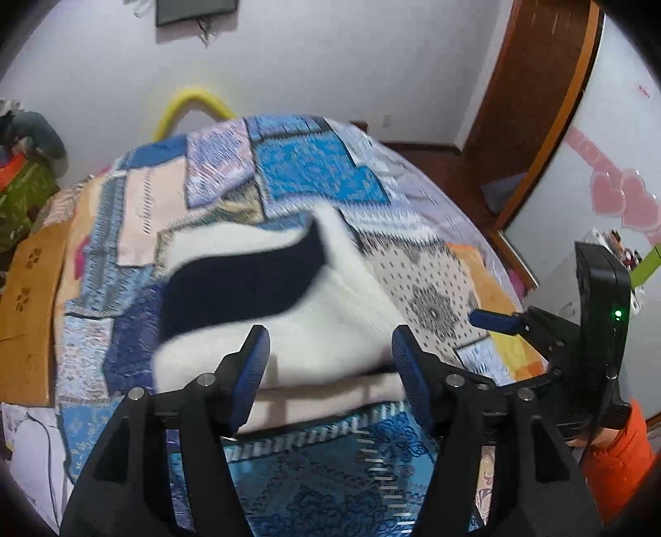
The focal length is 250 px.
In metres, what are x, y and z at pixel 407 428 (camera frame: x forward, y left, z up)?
(0.196, -0.072, -0.153)

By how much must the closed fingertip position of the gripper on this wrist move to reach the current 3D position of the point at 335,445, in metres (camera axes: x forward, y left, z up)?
(0.048, -0.004, -0.118)

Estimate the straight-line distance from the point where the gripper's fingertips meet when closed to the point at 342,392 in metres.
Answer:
0.11

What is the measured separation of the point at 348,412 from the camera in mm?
212

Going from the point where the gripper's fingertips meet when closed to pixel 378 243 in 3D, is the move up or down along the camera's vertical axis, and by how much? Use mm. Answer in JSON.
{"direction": "up", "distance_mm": 71}

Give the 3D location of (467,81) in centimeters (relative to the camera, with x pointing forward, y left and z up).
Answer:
(144.6, -111.3, 151.8)

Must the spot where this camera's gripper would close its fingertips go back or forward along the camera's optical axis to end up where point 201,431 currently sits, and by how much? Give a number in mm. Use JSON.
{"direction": "back", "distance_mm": 75}

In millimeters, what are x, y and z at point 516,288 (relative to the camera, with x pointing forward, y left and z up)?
(1055, -952, -113)

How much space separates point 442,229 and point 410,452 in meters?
0.49

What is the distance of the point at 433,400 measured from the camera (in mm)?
72

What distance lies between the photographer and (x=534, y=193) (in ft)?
3.11

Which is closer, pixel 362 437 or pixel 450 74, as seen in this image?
pixel 362 437

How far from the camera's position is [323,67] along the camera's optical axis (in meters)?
1.13

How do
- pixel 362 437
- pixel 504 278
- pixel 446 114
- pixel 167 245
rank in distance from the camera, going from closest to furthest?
pixel 362 437, pixel 167 245, pixel 504 278, pixel 446 114

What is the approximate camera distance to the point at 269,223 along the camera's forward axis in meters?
0.38

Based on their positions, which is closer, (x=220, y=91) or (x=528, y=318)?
(x=528, y=318)

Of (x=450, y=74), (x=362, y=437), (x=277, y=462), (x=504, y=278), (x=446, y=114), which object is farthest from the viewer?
(x=446, y=114)

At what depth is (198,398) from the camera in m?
0.07

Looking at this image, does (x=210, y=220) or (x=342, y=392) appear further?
(x=210, y=220)

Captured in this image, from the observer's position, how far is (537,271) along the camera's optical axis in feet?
3.46

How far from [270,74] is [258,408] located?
4.840ft

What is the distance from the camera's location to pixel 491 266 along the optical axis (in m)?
0.53

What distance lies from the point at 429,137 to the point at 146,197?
2.11 meters

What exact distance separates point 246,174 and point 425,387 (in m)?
0.53

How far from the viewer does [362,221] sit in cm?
44.2

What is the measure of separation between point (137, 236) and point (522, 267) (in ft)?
5.31

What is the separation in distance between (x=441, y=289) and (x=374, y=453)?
306 millimetres
